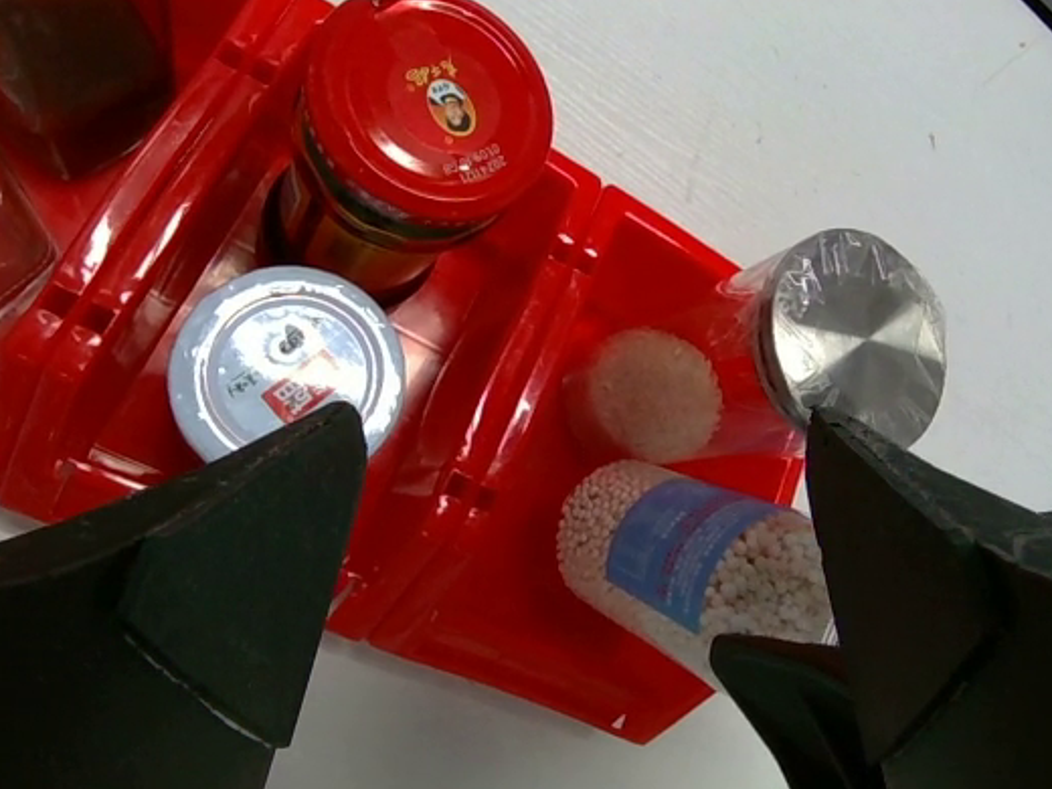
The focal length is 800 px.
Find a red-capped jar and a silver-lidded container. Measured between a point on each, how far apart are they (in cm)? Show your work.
Red-capped jar: at (425, 108), depth ≈ 20.2 cm
Silver-lidded container: at (286, 340), depth ≈ 21.5 cm
Gap across the image ≈ 7.2 cm
Depth gap = 21.5 − 20.2 = 1.3 cm
Distance = √(gap across the image² + depth gap²) = √(7.2² + 1.3²) = 7.3 cm
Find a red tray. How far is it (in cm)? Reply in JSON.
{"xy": [460, 563], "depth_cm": 25.2}
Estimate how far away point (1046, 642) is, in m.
0.07
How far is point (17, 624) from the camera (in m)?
0.06
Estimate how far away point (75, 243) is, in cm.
21.4
